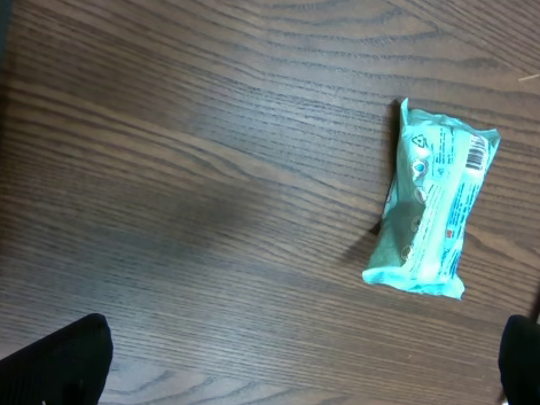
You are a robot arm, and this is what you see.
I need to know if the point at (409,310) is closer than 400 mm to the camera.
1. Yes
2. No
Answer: 1. Yes
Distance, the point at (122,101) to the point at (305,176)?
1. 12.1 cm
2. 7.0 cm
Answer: 1. 12.1 cm
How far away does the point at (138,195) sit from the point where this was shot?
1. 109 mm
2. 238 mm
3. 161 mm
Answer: 2. 238 mm
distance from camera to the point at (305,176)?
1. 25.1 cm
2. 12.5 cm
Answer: 1. 25.1 cm
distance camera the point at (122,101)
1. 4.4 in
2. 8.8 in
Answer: 2. 8.8 in
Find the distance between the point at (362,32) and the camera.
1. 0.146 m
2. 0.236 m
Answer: 2. 0.236 m
